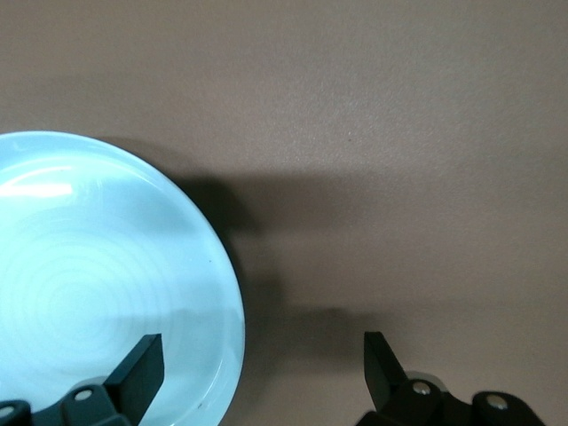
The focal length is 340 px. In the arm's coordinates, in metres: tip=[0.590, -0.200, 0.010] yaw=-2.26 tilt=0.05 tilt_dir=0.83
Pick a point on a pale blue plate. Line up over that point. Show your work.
Pale blue plate: at (90, 284)
Where the gripper would land: (267, 321)
Offset right in the picture ≈ -0.094 m
Offset up in the picture ≈ 0.021 m
Picture right, in the arm's axes = (cos(yaw), sin(yaw)) = (cos(-2.26), sin(-2.26)) = (-0.636, -0.772)
Picture up, in the arm's axes = (-sin(yaw), cos(yaw)) = (0.772, -0.636)
Move = offset right × picture right + offset up × picture up = -0.094 × (-0.636, -0.772) + 0.021 × (0.772, -0.636) = (0.076, 0.059) m
Target = tip + move = (0.590, -0.200) + (0.076, 0.059) = (0.666, -0.141) m
Distance to move = √(0.076² + 0.059²) = 0.096 m
Lined up to begin with (within 0.02 m)? 0.096 ≥ 0.02, so no
